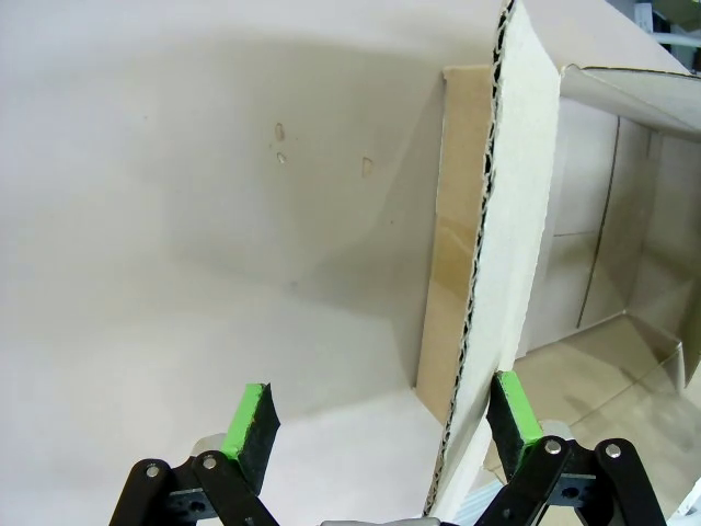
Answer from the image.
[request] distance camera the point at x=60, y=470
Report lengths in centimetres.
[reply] 21.5
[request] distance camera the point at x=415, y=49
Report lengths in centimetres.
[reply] 21.6
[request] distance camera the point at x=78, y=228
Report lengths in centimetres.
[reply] 17.5
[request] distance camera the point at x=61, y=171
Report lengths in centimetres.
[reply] 16.0
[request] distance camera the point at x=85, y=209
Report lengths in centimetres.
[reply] 17.4
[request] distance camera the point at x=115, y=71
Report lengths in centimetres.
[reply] 15.4
